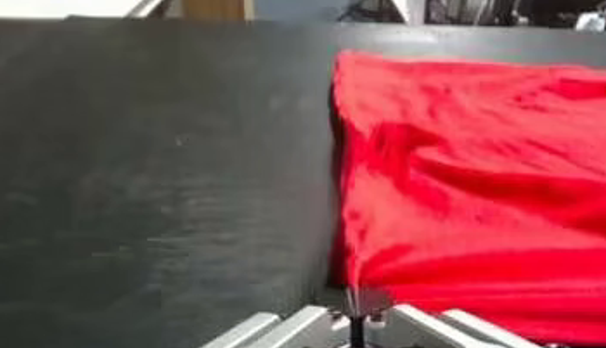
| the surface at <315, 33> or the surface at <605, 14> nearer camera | surface at <315, 33> |
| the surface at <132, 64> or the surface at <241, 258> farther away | surface at <132, 64> |
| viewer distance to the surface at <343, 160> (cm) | 34 |
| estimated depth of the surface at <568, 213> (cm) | 28 |
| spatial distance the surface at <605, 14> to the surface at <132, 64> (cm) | 304 |
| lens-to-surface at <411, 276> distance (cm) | 26 |
